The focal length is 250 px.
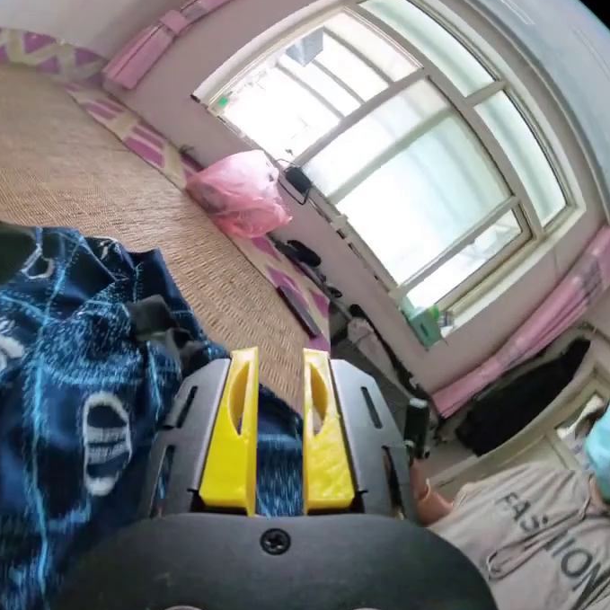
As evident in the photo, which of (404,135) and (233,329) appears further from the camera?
(404,135)

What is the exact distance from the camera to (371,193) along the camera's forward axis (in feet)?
4.935

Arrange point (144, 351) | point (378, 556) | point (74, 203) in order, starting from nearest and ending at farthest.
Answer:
point (378, 556)
point (144, 351)
point (74, 203)

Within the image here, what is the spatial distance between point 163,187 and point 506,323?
2.099 metres

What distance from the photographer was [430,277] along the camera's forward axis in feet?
5.426

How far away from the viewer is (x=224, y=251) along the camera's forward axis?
0.673m

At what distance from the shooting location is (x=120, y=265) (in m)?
0.292

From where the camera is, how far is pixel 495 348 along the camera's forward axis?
5.071 feet

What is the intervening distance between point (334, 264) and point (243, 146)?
0.852 meters

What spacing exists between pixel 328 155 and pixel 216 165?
0.858 m

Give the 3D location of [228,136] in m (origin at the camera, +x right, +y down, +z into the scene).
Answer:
(-0.403, -0.975, 1.245)

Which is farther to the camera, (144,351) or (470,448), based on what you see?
(470,448)

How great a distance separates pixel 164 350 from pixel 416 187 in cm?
170.7

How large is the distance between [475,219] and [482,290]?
19.74 inches

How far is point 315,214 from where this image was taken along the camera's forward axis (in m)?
1.395

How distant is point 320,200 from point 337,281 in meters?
0.487

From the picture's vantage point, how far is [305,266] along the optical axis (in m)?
1.384

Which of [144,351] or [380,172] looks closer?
[144,351]

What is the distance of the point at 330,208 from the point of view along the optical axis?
1.469m

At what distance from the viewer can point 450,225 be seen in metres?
1.529

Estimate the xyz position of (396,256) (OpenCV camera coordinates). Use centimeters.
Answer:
(60.3, -33.1, 162.2)

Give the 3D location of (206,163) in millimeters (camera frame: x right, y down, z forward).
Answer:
(-535, -822, 1273)

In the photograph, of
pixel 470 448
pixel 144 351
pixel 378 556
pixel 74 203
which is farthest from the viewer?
pixel 470 448
